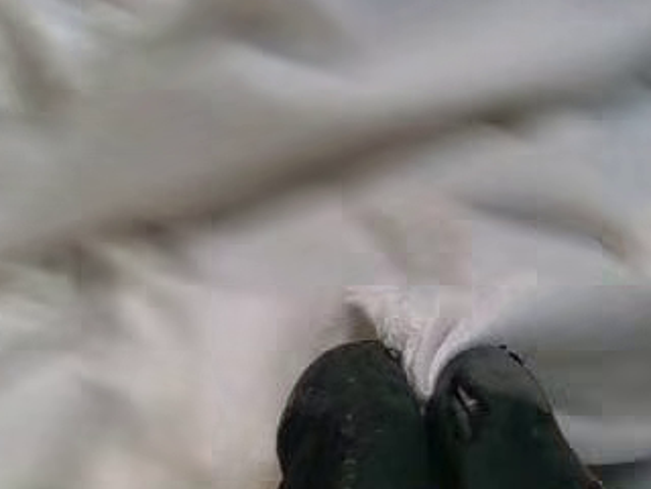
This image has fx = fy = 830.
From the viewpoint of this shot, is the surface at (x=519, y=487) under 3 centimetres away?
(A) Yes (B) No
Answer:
B
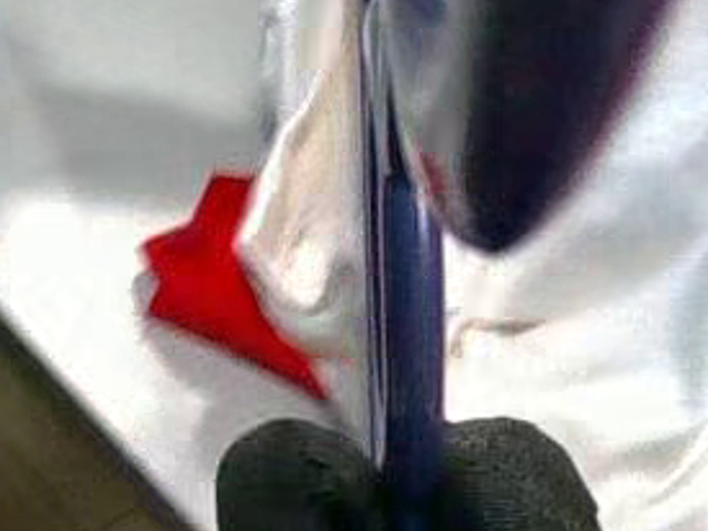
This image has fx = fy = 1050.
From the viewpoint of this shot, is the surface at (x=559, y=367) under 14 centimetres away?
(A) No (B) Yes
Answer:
A
